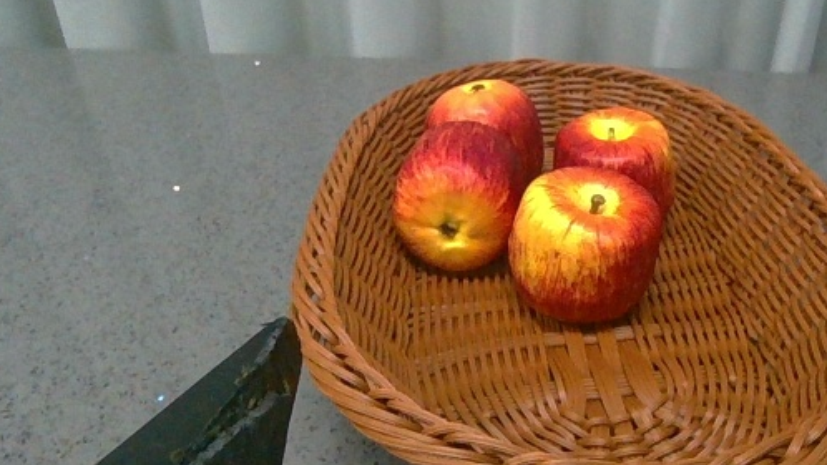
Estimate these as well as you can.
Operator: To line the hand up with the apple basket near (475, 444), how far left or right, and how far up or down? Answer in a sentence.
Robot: Relative to where the gripper currently aims, the apple basket near (475, 444) lies 18 mm to the left and 82 mm down.
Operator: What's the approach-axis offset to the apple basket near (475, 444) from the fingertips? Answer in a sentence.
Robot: The fingertips would draw even with the apple basket near (475, 444) after a forward move of 45 mm.
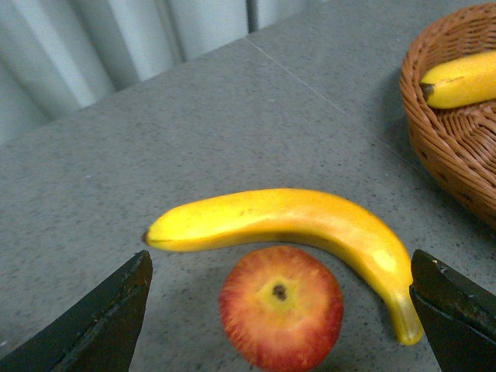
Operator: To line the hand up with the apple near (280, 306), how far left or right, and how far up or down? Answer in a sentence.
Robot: Relative to where the gripper currently aims, the apple near (280, 306) lies 7 mm to the right and 54 mm down.
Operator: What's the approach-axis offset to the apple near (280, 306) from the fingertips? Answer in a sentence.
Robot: The fingertips would draw even with the apple near (280, 306) after a forward move of 24 mm.
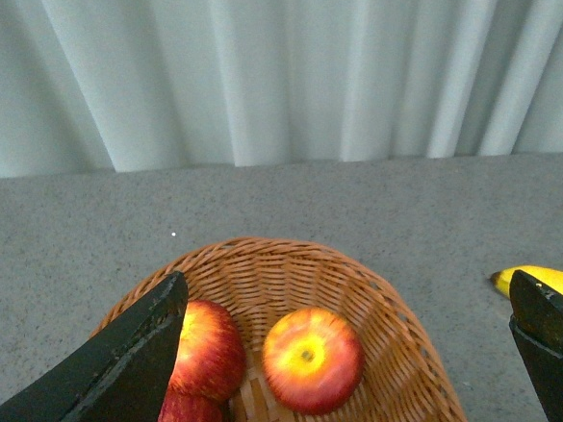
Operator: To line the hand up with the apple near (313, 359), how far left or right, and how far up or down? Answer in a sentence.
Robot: Relative to where the gripper currently aims, the apple near (313, 359) lies 5 mm to the left and 140 mm down.
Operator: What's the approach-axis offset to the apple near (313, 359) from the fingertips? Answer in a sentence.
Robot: The fingertips would draw even with the apple near (313, 359) after a forward move of 81 mm.
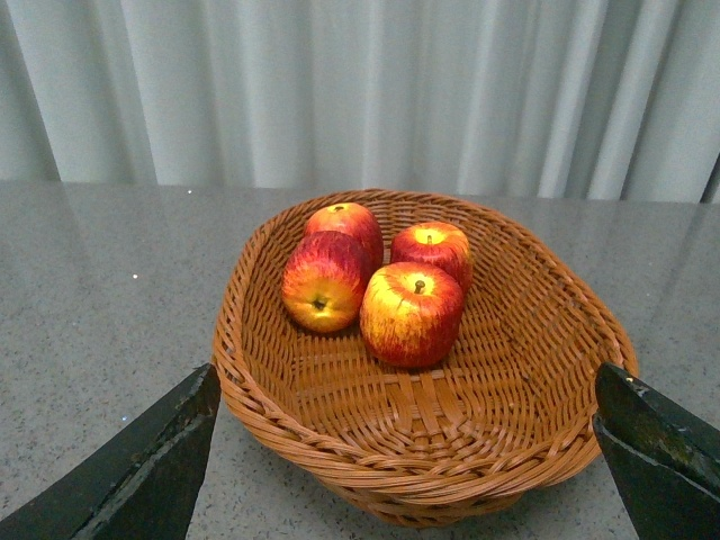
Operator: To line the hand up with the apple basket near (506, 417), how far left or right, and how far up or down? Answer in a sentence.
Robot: Relative to where the gripper currently aims, the apple basket lies 80 mm to the right and 140 mm down.
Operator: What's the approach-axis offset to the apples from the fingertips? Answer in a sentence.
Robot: The fingertips would draw even with the apples after a forward move of 151 mm.
